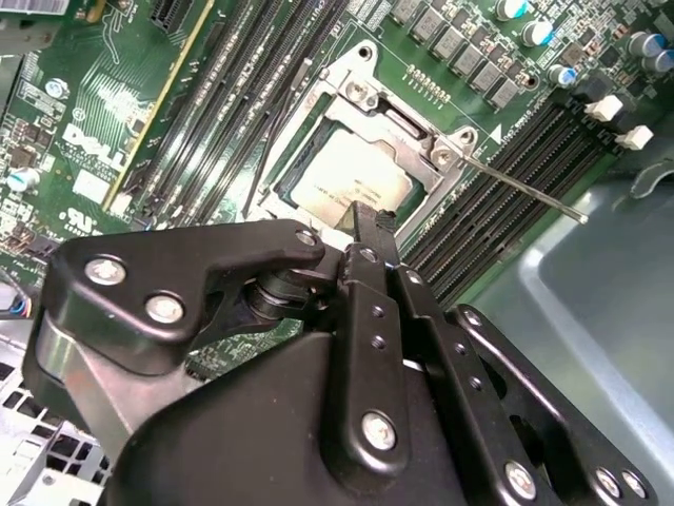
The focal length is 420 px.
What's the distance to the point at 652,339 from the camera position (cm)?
Around 13.9 cm.
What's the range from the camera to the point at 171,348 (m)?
Maybe 0.066 m.
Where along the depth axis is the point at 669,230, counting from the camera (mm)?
Its depth is about 155 mm.
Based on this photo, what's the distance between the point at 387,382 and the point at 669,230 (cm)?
Estimated: 14.5 cm.
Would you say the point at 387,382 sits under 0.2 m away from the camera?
yep
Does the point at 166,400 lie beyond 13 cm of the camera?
nope
